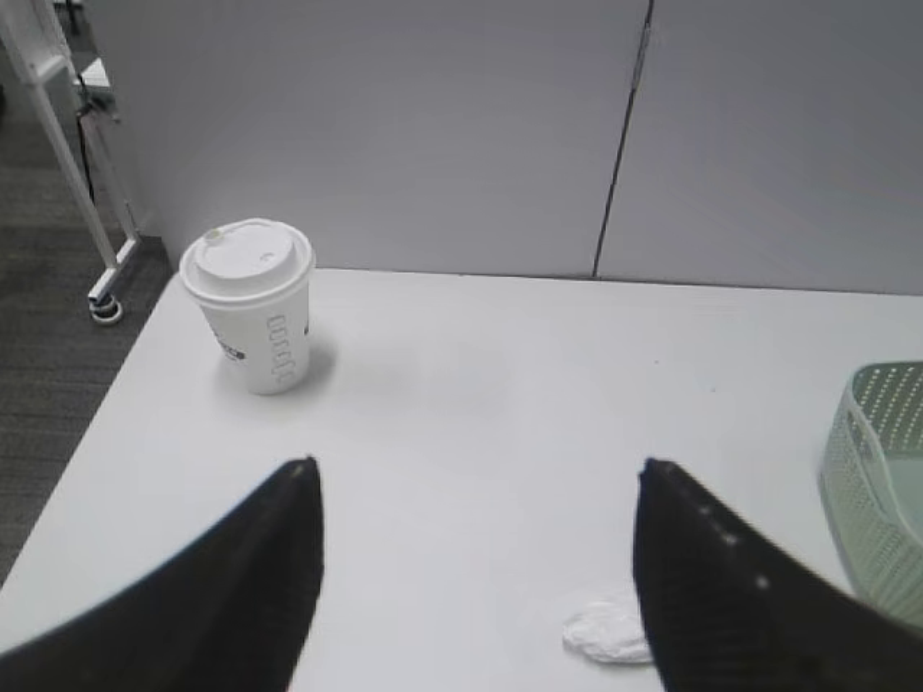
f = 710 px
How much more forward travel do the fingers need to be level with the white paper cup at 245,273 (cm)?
roughly 35 cm
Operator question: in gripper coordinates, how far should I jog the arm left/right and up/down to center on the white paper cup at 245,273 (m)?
left: 0.15 m, down: 0.06 m
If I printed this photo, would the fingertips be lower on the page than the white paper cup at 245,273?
yes
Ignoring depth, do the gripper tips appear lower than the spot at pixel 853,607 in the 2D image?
no
